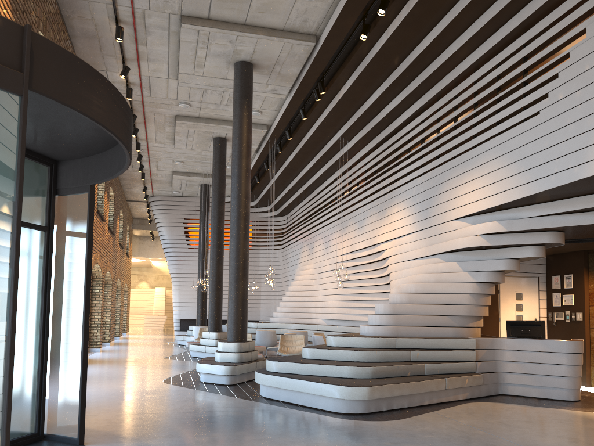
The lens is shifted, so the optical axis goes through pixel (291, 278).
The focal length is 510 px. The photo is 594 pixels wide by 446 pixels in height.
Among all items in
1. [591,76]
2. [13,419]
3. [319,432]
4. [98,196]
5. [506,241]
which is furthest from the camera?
[98,196]

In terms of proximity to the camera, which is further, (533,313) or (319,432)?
(533,313)

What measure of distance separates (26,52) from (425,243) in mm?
7923

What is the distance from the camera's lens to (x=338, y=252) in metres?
14.5

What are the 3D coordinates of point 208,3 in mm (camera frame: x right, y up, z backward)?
(-1314, 4369, -8145)

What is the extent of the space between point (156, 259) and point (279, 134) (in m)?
23.2

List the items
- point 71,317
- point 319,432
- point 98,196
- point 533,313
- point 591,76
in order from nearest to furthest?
1. point 71,317
2. point 319,432
3. point 591,76
4. point 533,313
5. point 98,196

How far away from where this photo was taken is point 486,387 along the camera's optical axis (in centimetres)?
803

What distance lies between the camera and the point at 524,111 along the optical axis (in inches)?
276

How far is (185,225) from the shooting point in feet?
72.3

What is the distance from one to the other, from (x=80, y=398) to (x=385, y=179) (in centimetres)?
870

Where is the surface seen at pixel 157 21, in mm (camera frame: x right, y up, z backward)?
(-2267, 4350, -8679)

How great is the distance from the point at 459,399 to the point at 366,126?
6.72 meters

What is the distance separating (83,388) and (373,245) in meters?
8.49

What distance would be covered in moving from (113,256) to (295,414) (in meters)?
13.8

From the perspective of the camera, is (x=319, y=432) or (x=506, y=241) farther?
(x=506, y=241)

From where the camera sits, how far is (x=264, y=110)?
12.4 m

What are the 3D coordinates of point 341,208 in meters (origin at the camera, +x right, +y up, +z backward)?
(1.41, 1.97, -14.34)

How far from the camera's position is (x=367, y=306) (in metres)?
13.4

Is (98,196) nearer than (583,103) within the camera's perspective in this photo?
No

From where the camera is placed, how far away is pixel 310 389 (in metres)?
6.74

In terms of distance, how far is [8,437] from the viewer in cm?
260

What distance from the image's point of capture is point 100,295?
15.2 meters
